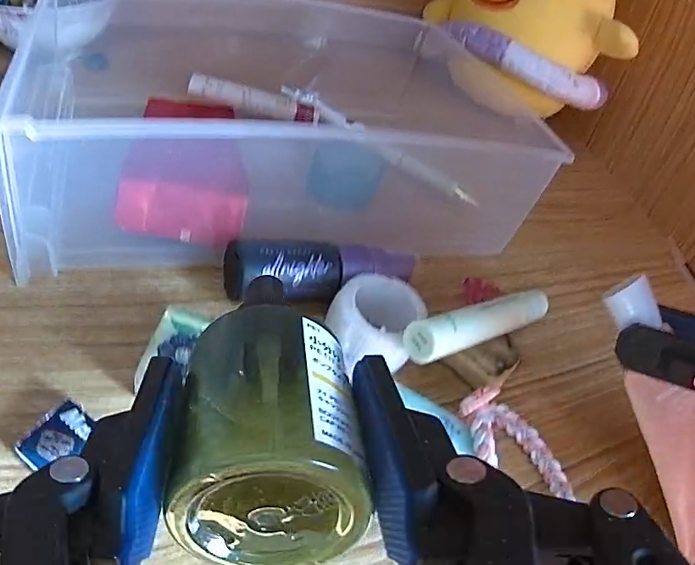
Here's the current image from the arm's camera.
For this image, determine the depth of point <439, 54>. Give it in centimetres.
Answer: 32.8 cm
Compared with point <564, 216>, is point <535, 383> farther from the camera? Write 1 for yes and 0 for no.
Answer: 0
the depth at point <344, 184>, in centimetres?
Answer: 20.7 cm
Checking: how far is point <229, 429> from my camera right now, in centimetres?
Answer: 9.1 cm
